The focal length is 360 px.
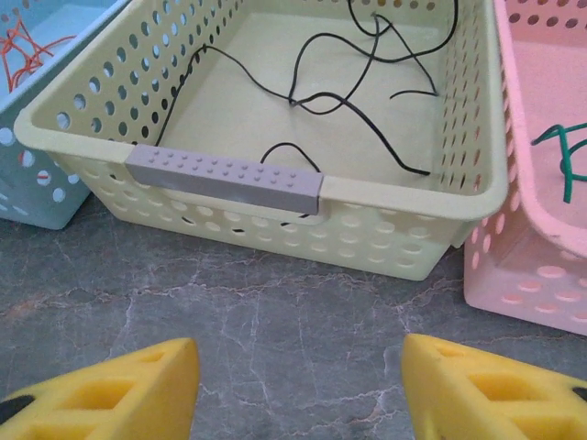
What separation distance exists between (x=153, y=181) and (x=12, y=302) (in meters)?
0.129

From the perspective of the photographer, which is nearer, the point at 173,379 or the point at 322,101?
the point at 173,379

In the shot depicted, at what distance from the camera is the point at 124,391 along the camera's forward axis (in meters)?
0.069

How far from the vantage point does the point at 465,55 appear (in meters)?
0.225

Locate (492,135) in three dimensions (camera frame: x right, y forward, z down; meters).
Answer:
(0.078, 0.143, -0.033)

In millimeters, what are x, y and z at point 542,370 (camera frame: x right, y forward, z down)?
(48, 70, 30)

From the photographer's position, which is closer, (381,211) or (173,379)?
(173,379)

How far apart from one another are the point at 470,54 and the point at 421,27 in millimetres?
146

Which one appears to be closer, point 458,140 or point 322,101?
point 458,140

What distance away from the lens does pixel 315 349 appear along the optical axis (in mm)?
177

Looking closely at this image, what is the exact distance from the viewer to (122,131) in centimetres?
22.4

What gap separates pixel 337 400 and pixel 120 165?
0.145 m

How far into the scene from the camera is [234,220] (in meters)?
0.182

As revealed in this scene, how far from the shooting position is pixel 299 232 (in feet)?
0.574

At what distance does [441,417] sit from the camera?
0.070 metres

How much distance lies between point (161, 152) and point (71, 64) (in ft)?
0.300

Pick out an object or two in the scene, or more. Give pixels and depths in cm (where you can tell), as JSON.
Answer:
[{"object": "grey studded strip", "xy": [229, 178], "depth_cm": 13.4}, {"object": "green wire", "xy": [564, 151]}]

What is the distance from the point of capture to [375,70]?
301mm
